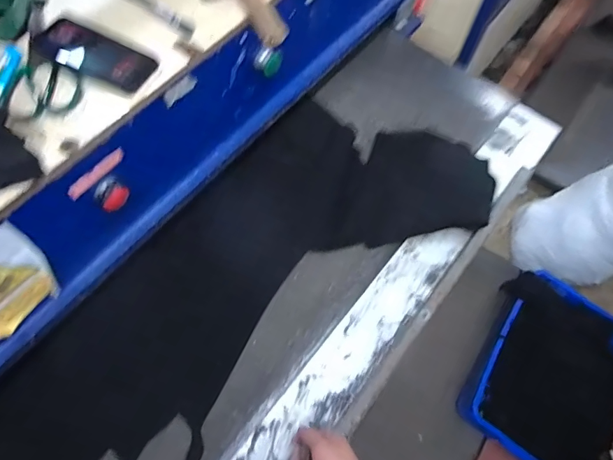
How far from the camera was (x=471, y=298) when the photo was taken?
4.988 feet

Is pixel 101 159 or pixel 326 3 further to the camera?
pixel 326 3

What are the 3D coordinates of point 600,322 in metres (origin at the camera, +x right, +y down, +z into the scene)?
(1.022, 0.324, 1.536)

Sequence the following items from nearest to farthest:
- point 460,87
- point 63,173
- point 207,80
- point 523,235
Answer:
point 63,173, point 207,80, point 460,87, point 523,235

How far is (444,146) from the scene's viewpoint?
35.48 inches

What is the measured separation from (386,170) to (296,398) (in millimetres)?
461

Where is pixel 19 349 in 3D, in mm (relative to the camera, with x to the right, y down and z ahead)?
(-405, 168, 572)

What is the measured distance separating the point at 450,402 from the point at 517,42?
6.581 ft

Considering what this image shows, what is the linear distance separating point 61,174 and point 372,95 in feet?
2.246

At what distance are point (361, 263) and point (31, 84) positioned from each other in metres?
0.579

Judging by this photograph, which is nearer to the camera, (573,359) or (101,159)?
(101,159)

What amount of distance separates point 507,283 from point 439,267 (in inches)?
37.32

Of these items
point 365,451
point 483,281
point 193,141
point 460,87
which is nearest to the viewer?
point 193,141

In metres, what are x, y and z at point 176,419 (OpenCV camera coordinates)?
(-0.200, 0.289, 0.634)

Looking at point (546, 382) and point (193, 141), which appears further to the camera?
point (546, 382)

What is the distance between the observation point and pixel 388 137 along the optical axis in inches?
35.10

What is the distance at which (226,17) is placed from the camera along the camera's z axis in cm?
61.8

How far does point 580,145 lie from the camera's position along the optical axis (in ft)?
7.741

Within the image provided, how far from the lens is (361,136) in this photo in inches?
34.72

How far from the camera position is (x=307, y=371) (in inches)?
27.96

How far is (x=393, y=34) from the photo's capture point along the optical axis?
1.081m

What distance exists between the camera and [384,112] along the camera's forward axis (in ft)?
3.039

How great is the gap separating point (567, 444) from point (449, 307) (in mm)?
642
